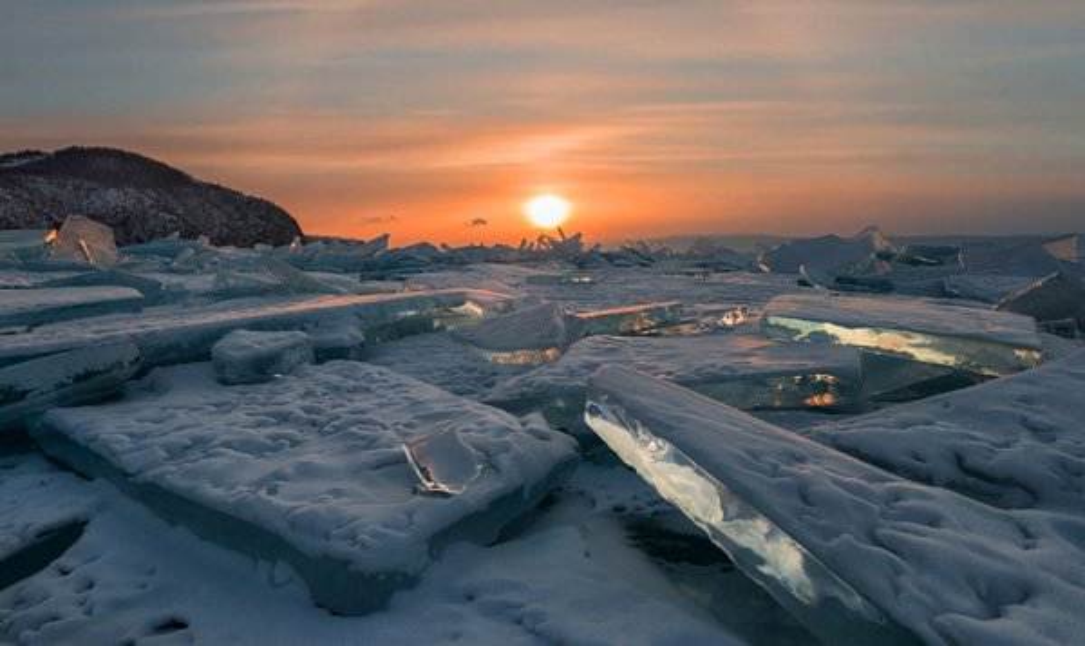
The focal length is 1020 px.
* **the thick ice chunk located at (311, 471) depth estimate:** 2746 millimeters
